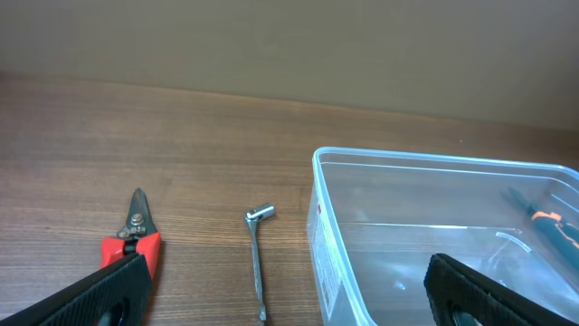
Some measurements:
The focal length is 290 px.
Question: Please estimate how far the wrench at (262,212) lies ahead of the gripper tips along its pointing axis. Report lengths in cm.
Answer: 19.9cm.

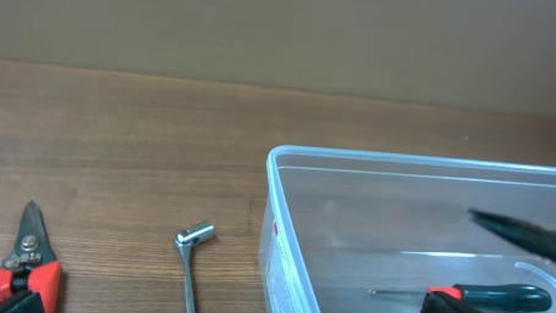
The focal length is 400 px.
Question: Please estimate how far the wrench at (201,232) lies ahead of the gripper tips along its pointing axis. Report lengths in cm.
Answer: 20.0cm.

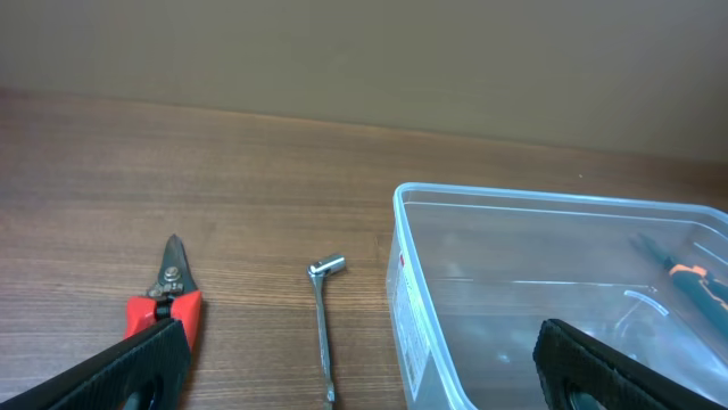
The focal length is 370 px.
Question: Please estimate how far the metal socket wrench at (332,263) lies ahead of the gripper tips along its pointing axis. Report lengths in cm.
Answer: 20.1cm.

